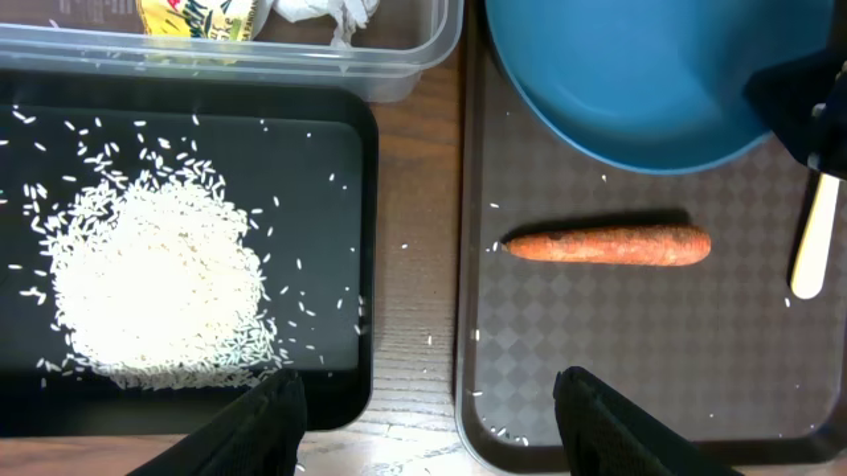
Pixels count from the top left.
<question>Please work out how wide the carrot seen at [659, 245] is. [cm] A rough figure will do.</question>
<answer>roughly 2 centimetres</answer>
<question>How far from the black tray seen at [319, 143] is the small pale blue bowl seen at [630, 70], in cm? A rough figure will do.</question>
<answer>roughly 21 centimetres</answer>
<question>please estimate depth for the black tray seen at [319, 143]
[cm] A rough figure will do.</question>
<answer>roughly 26 centimetres</answer>
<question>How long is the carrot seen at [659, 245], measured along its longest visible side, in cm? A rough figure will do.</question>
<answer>roughly 13 centimetres</answer>
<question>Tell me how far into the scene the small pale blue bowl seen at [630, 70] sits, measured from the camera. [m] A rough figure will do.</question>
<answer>roughly 0.28 metres</answer>
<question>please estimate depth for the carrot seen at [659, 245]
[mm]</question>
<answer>roughly 262 millimetres</answer>
